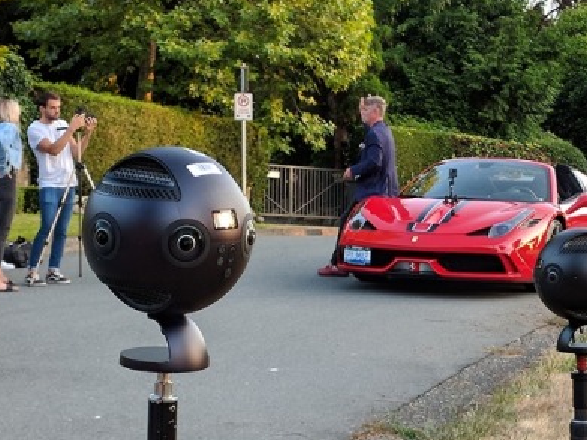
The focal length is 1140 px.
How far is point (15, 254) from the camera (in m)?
11.570
